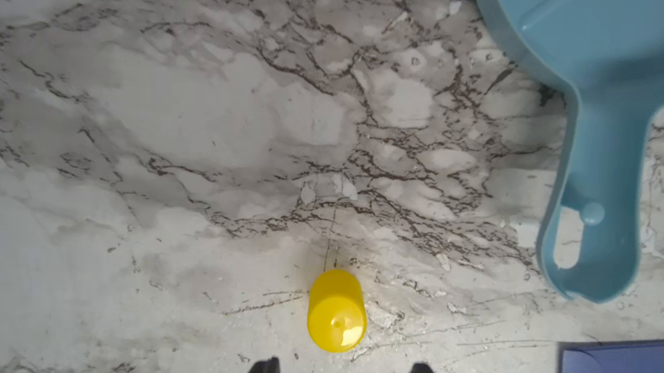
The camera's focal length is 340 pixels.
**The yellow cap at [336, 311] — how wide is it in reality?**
2.4 centimeters

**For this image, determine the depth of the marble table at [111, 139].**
15.8 centimeters

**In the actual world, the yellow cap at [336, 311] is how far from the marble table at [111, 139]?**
12.7 centimeters

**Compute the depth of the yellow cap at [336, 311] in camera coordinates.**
13.8 centimeters

